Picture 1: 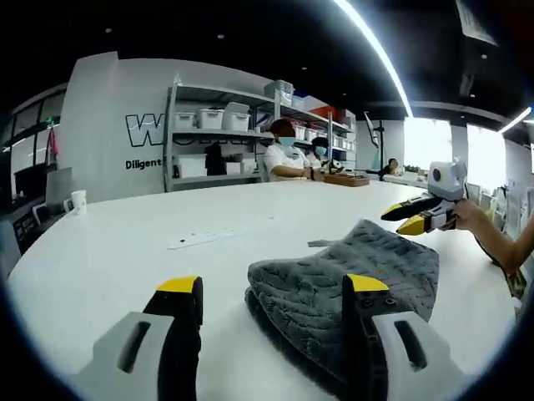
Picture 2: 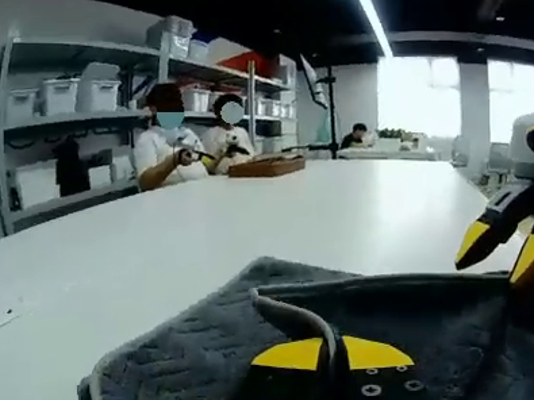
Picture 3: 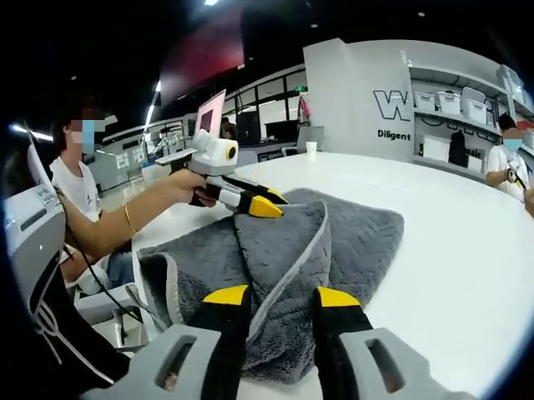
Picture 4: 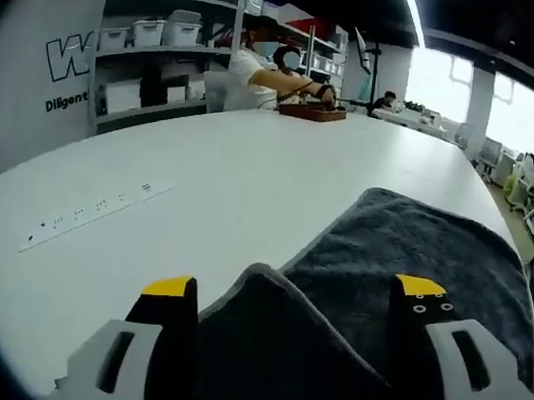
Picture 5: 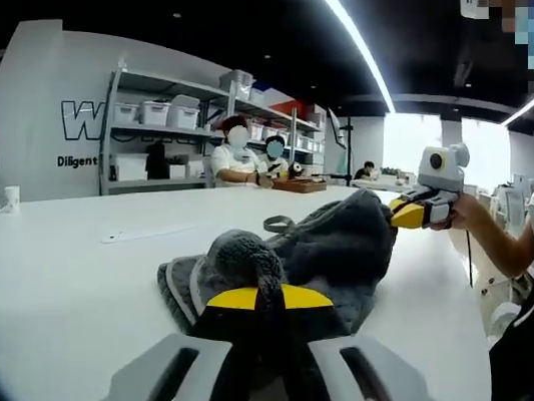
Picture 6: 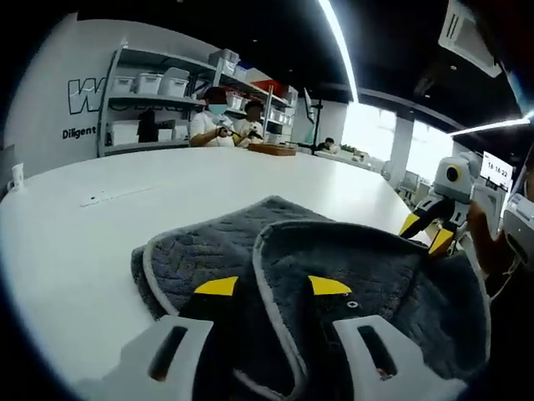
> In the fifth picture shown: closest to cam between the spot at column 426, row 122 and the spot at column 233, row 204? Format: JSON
{"answer": "spot at column 233, row 204"}
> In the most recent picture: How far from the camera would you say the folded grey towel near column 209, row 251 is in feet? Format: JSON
{"answer_ft": 0.5}
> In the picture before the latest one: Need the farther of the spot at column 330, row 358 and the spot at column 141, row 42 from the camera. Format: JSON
{"answer": "spot at column 141, row 42"}
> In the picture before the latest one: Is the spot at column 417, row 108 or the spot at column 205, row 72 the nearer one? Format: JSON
{"answer": "spot at column 205, row 72"}
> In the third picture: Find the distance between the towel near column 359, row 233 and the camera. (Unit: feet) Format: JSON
{"answer_ft": 0.7}
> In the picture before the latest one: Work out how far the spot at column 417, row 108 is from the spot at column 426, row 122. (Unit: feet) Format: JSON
{"answer_ft": 1.5}
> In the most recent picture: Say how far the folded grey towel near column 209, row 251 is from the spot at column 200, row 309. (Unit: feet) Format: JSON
{"answer_ft": 0.3}
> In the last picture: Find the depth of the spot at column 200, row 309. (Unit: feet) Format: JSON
{"answer_ft": 0.2}
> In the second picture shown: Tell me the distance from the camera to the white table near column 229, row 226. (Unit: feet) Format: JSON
{"answer_ft": 1.8}
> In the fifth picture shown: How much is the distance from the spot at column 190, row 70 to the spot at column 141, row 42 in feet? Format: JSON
{"answer_ft": 3.1}
